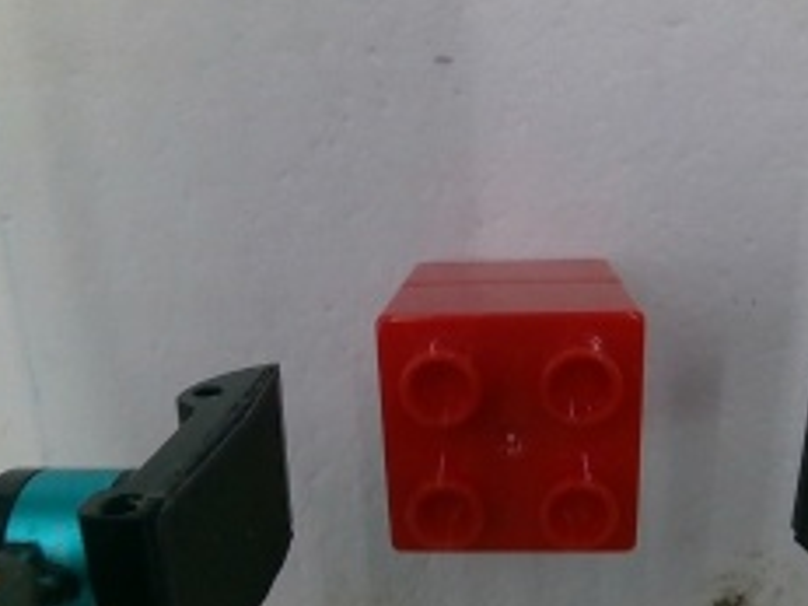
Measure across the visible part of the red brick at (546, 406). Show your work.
Actual size ≈ 3.0 cm
Endpoints: (383, 406), (641, 406)
Size in pixels = 641 - 383 = 258 px
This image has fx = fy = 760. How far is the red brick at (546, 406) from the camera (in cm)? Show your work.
Depth = focal length * actual size / size in pixels = 760 * 3.0 / 258 = 8.8 cm
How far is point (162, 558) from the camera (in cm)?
6.7
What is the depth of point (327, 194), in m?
0.125
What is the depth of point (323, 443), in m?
0.138
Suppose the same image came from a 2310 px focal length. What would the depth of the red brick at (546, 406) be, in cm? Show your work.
Depth = focal length * actual size / size in pixels = 2310 * 3.0 / 258 = 26.9 cm
